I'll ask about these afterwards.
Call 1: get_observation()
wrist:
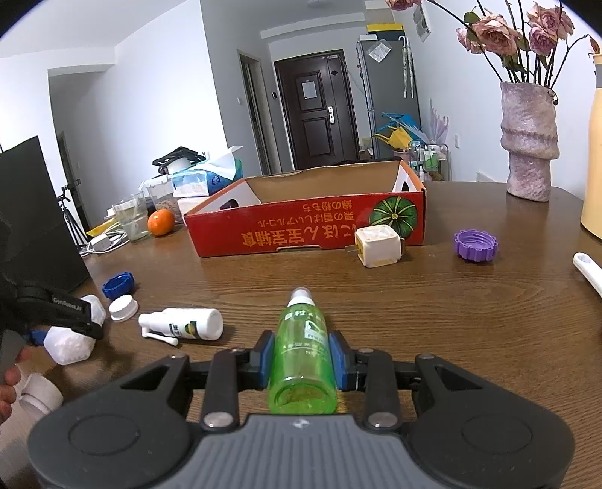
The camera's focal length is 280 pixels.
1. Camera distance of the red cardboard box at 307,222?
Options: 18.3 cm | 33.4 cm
33.4 cm
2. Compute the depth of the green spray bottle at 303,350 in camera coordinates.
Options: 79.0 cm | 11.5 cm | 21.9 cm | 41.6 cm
11.5 cm
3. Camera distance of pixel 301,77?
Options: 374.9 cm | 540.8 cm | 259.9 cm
374.9 cm
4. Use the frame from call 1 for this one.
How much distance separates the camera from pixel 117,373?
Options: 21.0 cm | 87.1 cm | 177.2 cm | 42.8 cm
21.0 cm
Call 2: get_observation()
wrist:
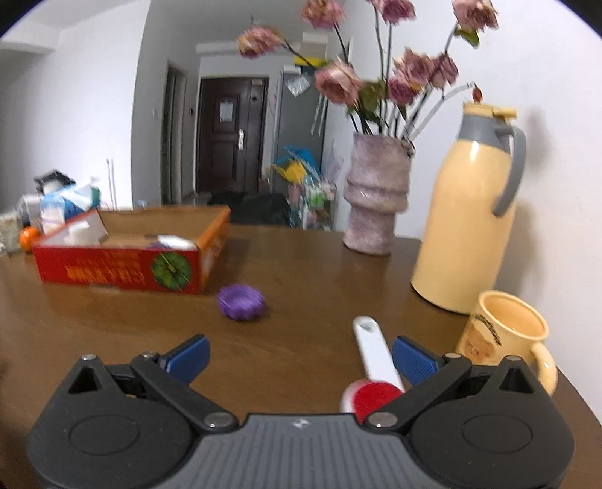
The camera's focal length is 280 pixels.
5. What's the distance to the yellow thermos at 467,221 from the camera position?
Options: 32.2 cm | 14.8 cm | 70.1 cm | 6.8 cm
32.2 cm
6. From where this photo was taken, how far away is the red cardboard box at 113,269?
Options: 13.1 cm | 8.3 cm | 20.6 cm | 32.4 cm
32.4 cm
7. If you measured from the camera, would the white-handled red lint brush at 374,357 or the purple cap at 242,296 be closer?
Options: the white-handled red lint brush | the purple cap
the white-handled red lint brush
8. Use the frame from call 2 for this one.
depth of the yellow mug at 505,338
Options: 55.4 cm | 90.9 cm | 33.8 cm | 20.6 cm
20.6 cm
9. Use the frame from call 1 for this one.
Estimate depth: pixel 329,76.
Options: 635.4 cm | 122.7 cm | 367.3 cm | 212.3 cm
367.3 cm
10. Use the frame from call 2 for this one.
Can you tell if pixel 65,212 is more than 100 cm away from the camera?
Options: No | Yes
No
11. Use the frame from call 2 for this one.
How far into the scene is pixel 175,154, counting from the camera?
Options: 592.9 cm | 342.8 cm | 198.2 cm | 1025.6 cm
342.8 cm
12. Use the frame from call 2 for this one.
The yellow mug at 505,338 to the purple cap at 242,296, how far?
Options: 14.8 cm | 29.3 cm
29.3 cm
